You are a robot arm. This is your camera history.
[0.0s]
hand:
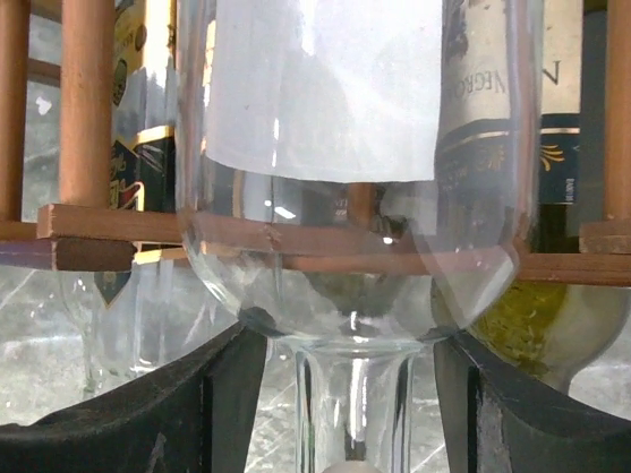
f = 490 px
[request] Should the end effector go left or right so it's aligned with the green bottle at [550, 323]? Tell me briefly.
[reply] For the green bottle at [550, 323], it's right.
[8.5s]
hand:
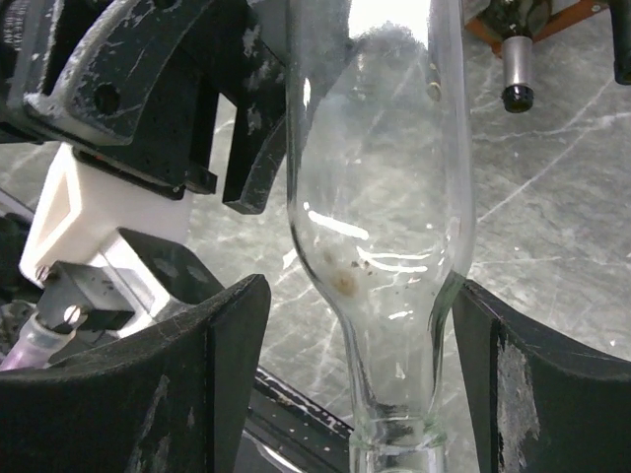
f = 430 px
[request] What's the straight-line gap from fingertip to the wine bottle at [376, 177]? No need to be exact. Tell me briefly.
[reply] About 4 cm from the wine bottle at [376, 177].
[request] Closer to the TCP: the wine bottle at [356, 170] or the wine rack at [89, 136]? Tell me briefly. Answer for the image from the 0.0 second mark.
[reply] The nearer one: the wine bottle.
